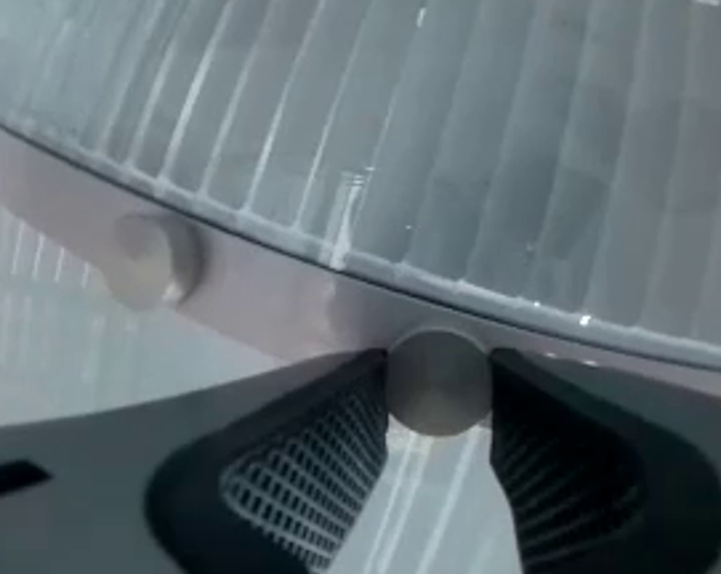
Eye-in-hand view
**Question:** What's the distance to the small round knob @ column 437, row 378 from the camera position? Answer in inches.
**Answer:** 4.7

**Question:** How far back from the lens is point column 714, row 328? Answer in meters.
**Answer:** 0.125

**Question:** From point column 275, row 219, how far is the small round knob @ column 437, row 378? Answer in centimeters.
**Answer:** 8.8

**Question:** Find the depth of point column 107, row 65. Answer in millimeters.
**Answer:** 179

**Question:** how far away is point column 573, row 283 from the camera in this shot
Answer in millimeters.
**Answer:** 137

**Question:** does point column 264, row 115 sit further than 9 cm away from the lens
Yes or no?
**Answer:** Yes

